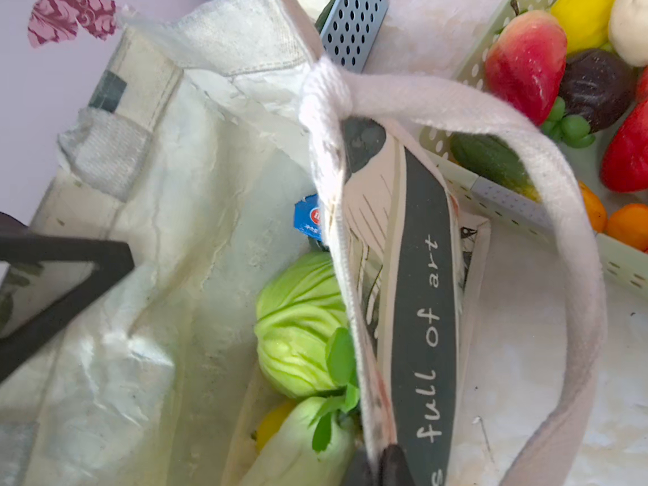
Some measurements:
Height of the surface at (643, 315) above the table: 0 centimeters
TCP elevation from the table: 22 centimeters
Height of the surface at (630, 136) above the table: 4 centimeters
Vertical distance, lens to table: 31 centimeters
